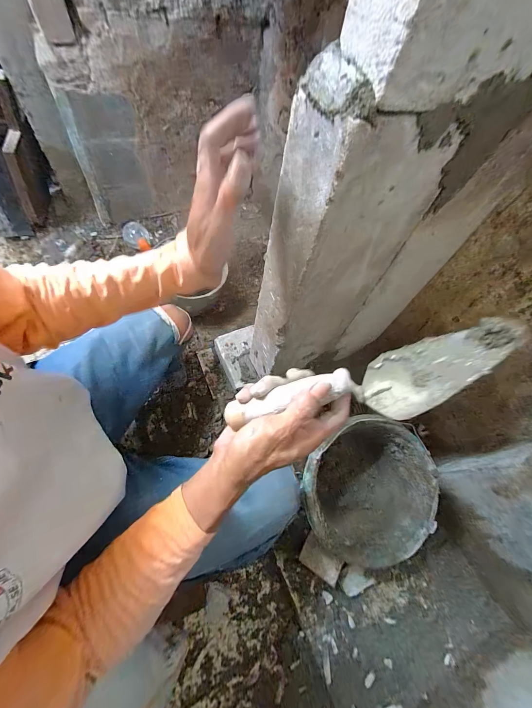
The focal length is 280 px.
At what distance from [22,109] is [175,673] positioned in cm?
152.1

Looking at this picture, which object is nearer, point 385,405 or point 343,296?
point 385,405

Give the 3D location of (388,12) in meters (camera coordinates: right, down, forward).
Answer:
(0.085, -0.240, 0.190)

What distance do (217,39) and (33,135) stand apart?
0.69 meters

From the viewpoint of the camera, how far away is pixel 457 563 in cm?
65.7

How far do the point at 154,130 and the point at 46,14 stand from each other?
31.3 centimetres

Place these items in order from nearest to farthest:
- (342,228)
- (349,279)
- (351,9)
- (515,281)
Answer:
(351,9) < (342,228) < (349,279) < (515,281)

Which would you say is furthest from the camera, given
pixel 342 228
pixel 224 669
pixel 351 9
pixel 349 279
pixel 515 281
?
pixel 224 669

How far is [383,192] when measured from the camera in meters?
0.31

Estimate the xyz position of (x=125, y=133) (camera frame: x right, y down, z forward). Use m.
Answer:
(-0.458, -0.722, 0.881)

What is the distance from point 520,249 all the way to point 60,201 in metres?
1.61

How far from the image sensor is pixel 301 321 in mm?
490

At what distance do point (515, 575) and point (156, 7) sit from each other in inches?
61.78

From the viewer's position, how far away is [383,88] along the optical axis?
0.699 feet

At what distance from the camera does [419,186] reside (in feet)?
1.11

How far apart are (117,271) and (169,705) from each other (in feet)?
2.61

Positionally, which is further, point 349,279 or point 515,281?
point 515,281

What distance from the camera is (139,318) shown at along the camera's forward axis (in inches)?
22.69

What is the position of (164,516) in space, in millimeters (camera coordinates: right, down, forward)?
(-112, 178, 307)

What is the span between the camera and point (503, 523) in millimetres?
566

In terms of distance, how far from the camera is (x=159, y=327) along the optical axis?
0.60m

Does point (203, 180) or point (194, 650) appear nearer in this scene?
point (203, 180)

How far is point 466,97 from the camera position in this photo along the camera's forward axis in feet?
0.83
